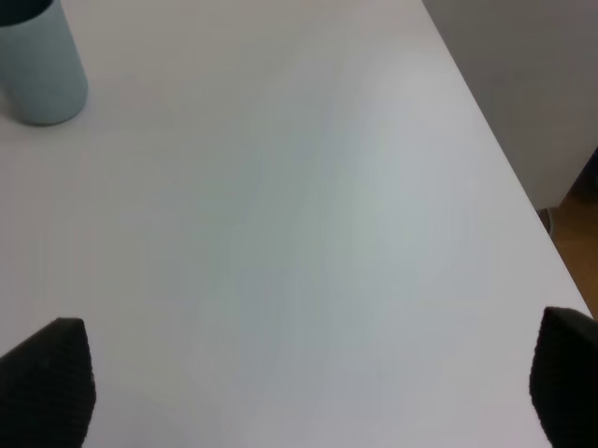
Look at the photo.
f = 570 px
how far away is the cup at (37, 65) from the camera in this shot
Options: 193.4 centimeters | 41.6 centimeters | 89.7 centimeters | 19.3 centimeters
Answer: 41.6 centimeters
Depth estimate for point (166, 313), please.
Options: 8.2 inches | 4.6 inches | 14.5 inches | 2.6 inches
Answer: 14.5 inches
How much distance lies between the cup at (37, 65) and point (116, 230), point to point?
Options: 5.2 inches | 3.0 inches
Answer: 5.2 inches
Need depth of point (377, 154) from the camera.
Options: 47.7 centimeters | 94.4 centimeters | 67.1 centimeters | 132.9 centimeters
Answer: 47.7 centimeters
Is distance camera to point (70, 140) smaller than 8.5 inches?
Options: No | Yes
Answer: No
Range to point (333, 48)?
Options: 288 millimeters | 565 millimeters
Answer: 565 millimeters
